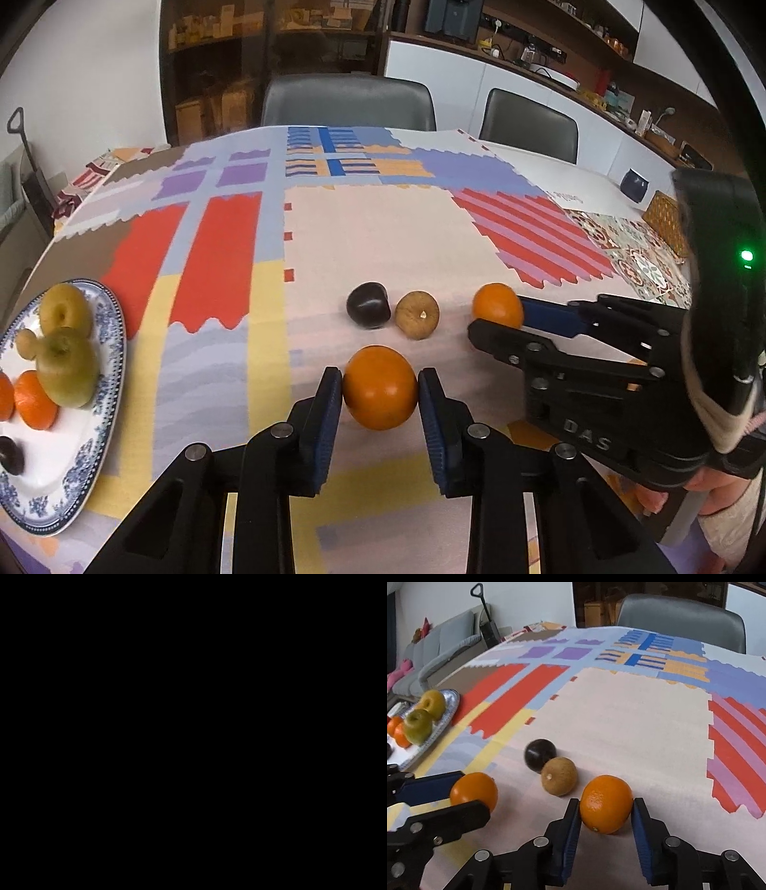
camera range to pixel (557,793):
13.7 cm
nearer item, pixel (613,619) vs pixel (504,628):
pixel (613,619)
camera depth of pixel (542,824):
13.1 cm
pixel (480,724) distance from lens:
23.5 cm
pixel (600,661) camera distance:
31.6 cm
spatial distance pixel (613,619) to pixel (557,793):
125.6 cm
